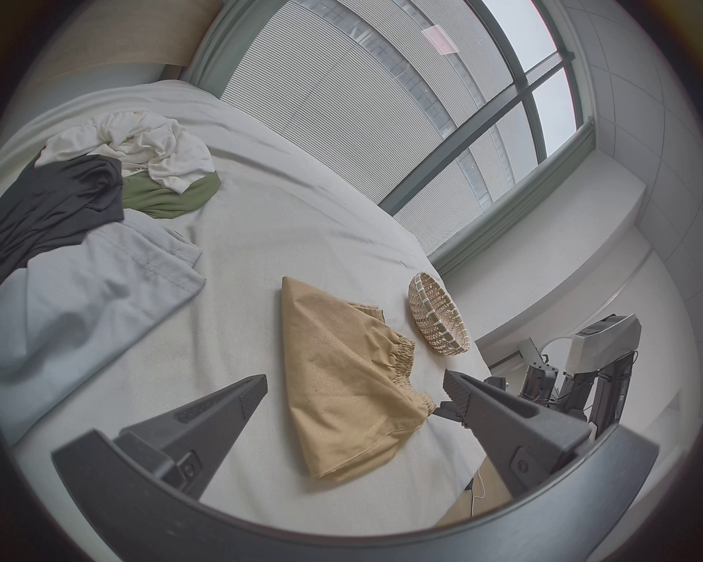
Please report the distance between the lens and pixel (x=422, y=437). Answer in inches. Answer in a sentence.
The depth of pixel (x=422, y=437) is 10.7 in.
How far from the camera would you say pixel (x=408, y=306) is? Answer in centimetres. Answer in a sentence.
In camera coordinates, pixel (x=408, y=306) has a depth of 54.7 cm.
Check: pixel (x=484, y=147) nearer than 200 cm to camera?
yes
